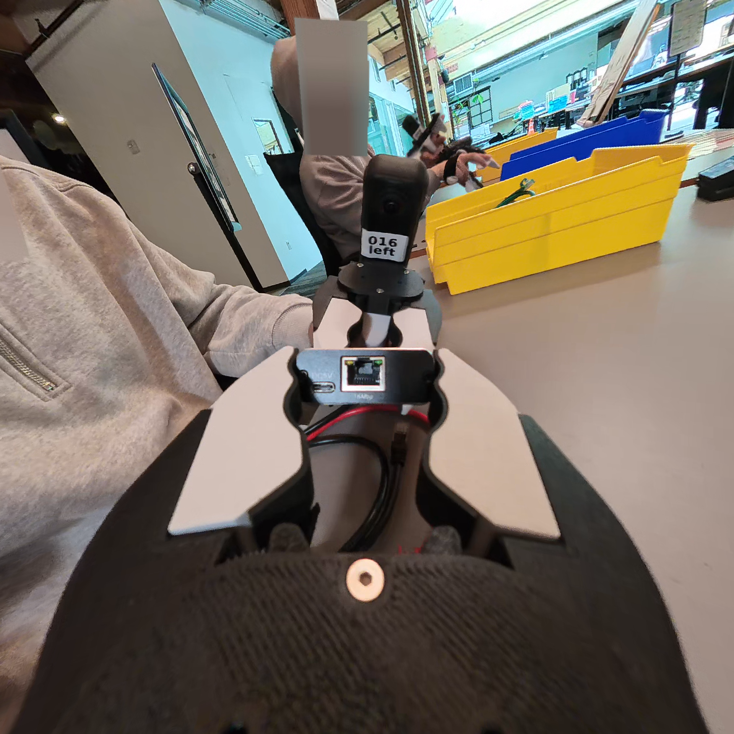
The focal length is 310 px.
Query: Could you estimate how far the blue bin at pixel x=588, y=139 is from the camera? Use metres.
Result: 0.621 metres
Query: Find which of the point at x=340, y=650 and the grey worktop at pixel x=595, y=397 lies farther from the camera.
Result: the grey worktop at pixel x=595, y=397
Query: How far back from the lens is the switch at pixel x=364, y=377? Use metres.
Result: 0.116 metres
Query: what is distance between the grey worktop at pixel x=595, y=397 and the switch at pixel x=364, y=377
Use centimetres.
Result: 20.7 centimetres
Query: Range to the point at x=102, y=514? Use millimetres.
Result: 247 millimetres
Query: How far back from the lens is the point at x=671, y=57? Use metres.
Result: 2.498 metres
